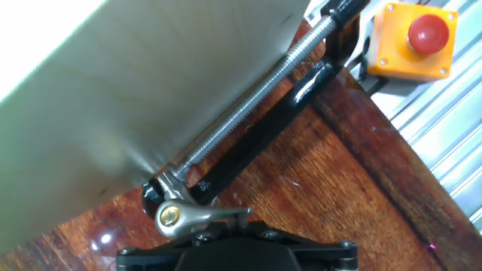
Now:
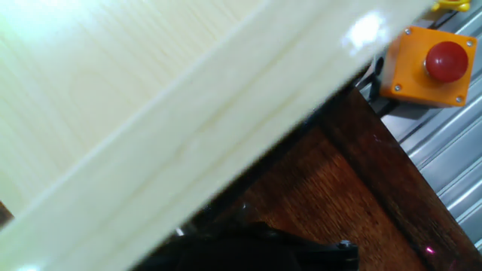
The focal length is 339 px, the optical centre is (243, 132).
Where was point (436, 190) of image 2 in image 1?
[428, 165]
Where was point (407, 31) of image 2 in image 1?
[390, 7]
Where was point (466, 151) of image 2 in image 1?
[457, 126]
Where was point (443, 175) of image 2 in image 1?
[437, 149]
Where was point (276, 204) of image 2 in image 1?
[272, 183]
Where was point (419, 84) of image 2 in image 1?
[404, 59]
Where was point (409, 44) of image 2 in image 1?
[392, 20]
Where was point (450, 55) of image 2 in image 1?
[432, 27]
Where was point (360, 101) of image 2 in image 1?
[350, 80]
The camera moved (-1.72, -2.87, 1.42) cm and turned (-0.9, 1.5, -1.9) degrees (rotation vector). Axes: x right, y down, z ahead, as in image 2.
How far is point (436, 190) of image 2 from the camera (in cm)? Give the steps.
Same point in image 1: (428, 165)
Lens distortion: small
Corrected for the turn = (428, 165) rotated by (0.9, -1.5, 1.9) degrees = (415, 165)
Parallax in y = 165 - 190 = -25 px
Pixels from centre = 165 - 132 = 33 px
Depth = (focal length * move down - pixels from centre * move ahead) / parallax = (339 * (-2.87) - 33 * 1.42) / (-25) = (-972.93 - 46.86) / (-25) = -1019.79 / (-25) = 40.8 cm
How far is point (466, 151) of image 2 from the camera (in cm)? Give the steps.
Same point in image 1: (457, 126)
Lens distortion: small
Corrected for the turn = (457, 126) rotated by (0.9, -1.5, 1.9) degrees = (445, 128)
Parallax in y = 128 - 151 = -23 px
Pixels from centre = 128 - 132 = -4 px
Depth = (focal length * move down - pixels from centre * move ahead) / parallax = (339 * (-2.87) - (-4) * 1.42) / (-23) = (-972.93 - (-5.68)) / (-23) = -967.25 / (-23) = 42.1 cm
